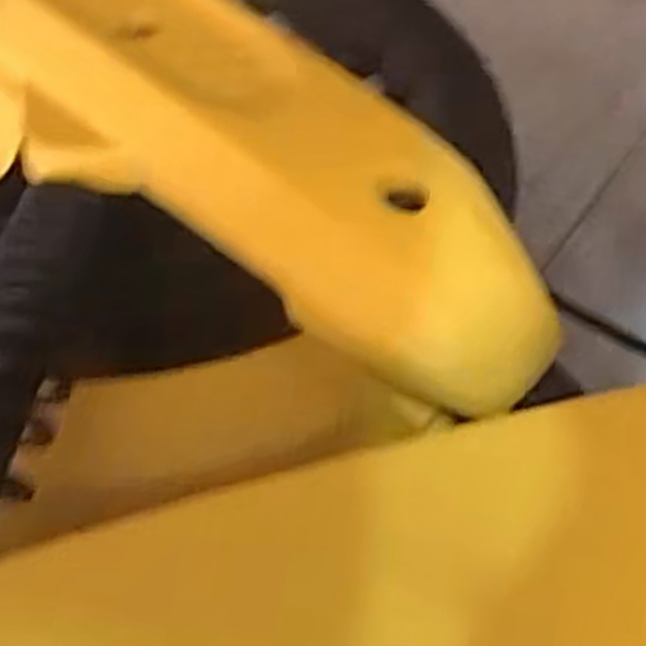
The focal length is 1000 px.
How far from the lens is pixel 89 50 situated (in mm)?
397

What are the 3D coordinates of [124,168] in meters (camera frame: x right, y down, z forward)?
(-0.076, -0.060, 0.381)

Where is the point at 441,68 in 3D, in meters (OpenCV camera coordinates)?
(0.066, -0.142, 0.541)

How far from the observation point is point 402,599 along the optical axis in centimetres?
26.4

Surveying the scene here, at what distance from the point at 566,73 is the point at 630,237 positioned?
141 mm

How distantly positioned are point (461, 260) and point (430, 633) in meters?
0.136

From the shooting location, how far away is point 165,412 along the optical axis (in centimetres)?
38.1

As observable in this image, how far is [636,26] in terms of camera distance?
71.7 cm

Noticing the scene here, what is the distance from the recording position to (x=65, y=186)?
0.385m

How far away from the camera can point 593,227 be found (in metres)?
0.640

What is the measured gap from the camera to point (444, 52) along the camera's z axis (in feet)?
1.785

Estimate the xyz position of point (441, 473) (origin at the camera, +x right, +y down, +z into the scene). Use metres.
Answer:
(0.034, 0.041, 0.294)

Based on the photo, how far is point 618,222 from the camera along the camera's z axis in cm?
64.1

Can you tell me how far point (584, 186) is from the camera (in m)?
0.656
